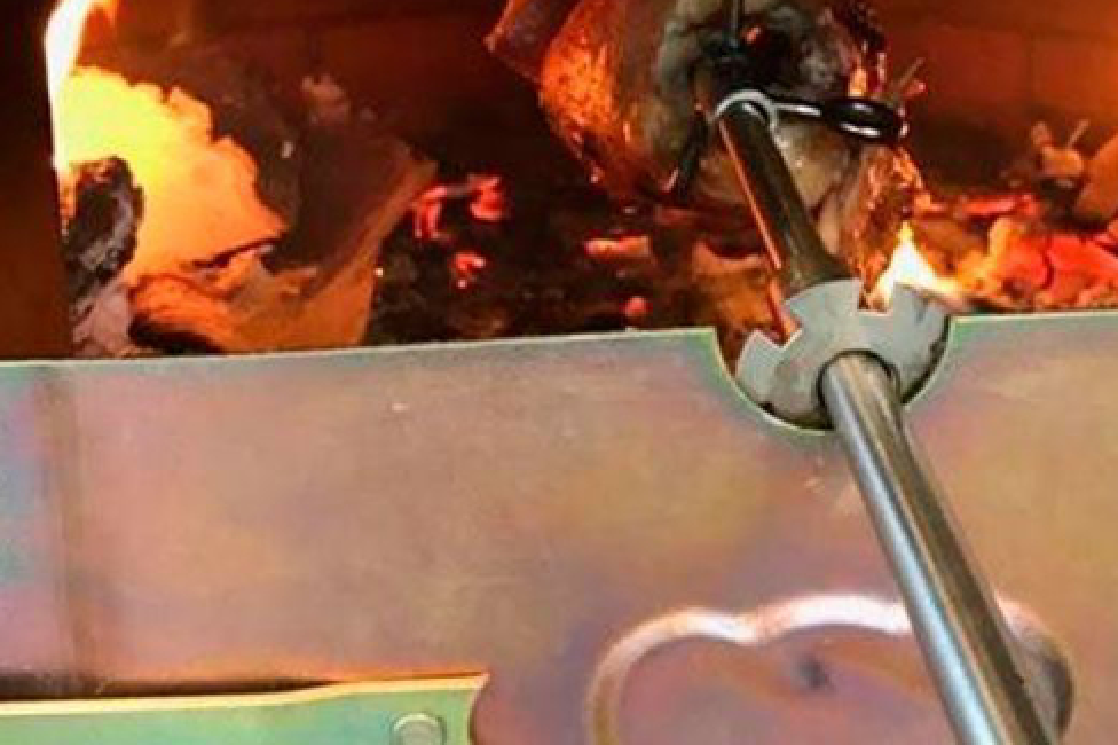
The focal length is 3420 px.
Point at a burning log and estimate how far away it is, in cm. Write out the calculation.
Pixel: (298, 264)
Opposite edges: (163, 349), (422, 159)
Size in pixels = sqrt((422 - 163)^2 + (349 - 159)^2) = 321 px
Physical size ≈ 15.0 cm
Depth = focal length * physical size / size in pixels = 3420 * 15.0 / 321 = 159.8 cm
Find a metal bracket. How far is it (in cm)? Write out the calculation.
Pixel: (839, 335)
Opposite edges: (736, 379), (947, 312)
Size in pixels = sqrt((947 - 736)^2 + (379 - 312)^2) = 221 px
Physical size ≈ 7.2 cm
Depth = focal length * physical size / size in pixels = 3420 * 7.2 / 221 = 111.4 cm
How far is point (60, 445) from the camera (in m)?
1.140
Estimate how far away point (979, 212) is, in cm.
164.6
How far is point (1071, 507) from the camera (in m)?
1.143
